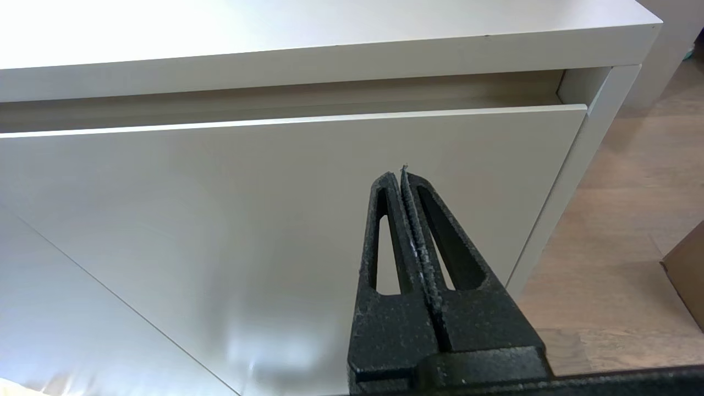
Comparing the spot at pixel (x=560, y=63) and the spot at pixel (x=549, y=93), the more distant object is the spot at pixel (x=549, y=93).
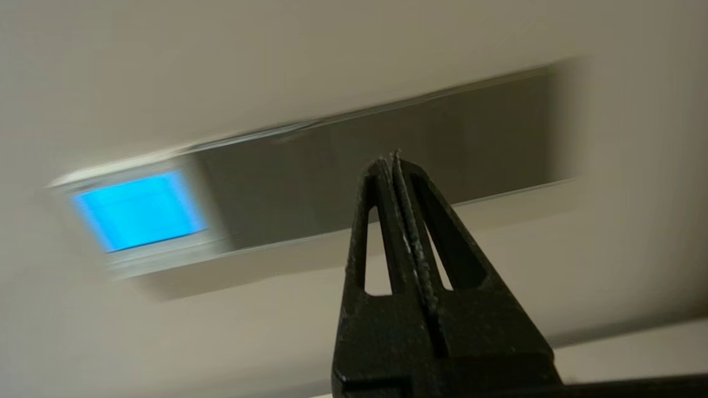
Comparing the spot at pixel (x=112, y=179) and the spot at pixel (x=533, y=187), the more distant object is the spot at pixel (x=533, y=187).
